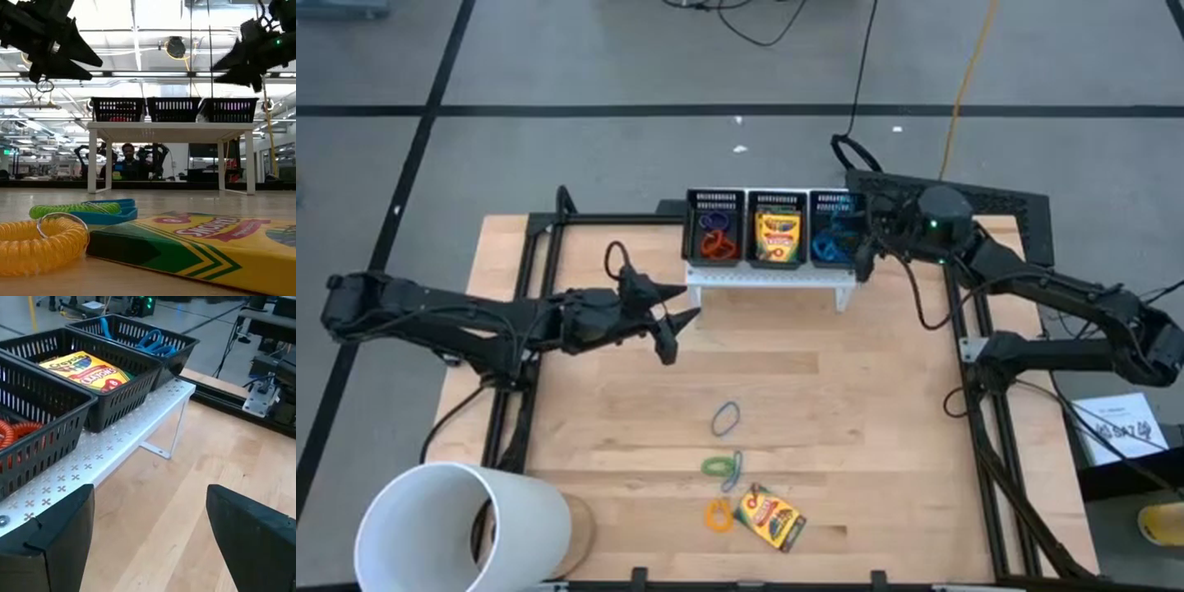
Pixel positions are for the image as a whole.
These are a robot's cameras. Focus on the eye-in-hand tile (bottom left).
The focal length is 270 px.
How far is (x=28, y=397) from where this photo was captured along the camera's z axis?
0.24 metres

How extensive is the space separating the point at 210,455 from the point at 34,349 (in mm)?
334

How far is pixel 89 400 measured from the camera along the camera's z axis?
0.682ft

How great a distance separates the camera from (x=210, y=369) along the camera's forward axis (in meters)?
3.05

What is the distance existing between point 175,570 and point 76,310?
4468 mm

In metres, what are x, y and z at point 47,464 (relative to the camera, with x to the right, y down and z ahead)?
(-0.079, 0.016, 0.203)

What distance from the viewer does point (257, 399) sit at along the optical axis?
651 mm

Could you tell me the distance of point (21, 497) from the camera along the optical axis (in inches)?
7.15

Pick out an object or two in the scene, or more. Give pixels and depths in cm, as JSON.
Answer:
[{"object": "crayon box", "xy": [84, 369], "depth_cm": 28.6}]

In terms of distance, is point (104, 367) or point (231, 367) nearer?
point (104, 367)

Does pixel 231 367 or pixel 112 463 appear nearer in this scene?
pixel 112 463

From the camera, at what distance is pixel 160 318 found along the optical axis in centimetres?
445.8

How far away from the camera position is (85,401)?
0.691 feet

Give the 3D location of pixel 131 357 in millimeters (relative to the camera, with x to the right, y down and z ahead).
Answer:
(-19, -98, 303)

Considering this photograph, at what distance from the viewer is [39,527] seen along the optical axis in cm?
6.6

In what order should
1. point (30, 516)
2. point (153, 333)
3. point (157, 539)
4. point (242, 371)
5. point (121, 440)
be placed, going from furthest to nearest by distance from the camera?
1. point (242, 371)
2. point (153, 333)
3. point (157, 539)
4. point (121, 440)
5. point (30, 516)

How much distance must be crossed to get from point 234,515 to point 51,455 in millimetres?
151

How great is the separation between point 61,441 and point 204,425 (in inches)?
16.29
